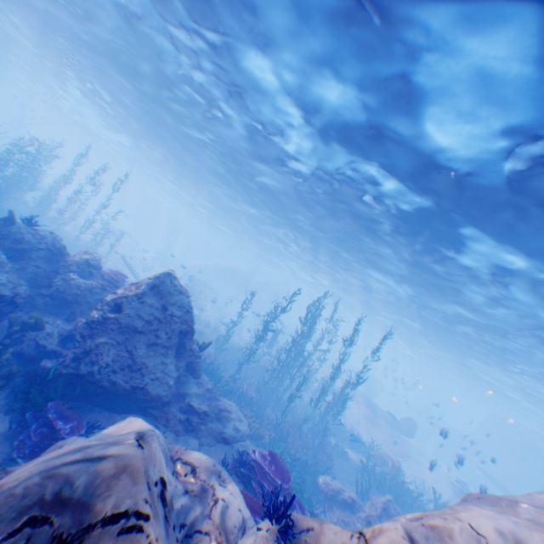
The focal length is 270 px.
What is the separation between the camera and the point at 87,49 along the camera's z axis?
55.7 feet

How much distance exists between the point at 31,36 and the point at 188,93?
667 inches

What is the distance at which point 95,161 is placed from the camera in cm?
7206

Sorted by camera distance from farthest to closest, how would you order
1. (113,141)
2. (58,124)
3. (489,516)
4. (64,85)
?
1. (58,124)
2. (113,141)
3. (64,85)
4. (489,516)

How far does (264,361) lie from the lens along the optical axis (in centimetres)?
2220

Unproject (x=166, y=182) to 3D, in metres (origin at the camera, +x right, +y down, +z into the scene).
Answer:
(-15.65, -13.26, 40.22)

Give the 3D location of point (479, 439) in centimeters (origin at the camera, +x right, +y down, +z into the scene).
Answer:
(2882, 2328, 3772)

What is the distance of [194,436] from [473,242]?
13.2m

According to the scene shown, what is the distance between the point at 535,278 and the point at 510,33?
33.2 ft

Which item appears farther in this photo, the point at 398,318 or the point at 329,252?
the point at 398,318

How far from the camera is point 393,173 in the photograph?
11.0m

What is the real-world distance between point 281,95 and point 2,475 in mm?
12715

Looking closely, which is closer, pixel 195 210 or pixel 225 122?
pixel 225 122

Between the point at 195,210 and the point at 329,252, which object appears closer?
the point at 329,252

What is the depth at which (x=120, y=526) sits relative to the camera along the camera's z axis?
1.96 meters

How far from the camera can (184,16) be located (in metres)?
10.0

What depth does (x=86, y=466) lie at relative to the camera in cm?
220

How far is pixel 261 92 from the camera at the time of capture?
36.8 ft

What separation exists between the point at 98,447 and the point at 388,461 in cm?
1995

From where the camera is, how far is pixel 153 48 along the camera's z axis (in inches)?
509

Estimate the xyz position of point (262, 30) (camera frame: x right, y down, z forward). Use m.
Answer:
(-0.31, -7.70, 8.66)

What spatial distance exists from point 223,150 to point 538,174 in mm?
16231

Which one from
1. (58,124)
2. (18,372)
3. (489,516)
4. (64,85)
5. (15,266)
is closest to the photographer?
(489,516)
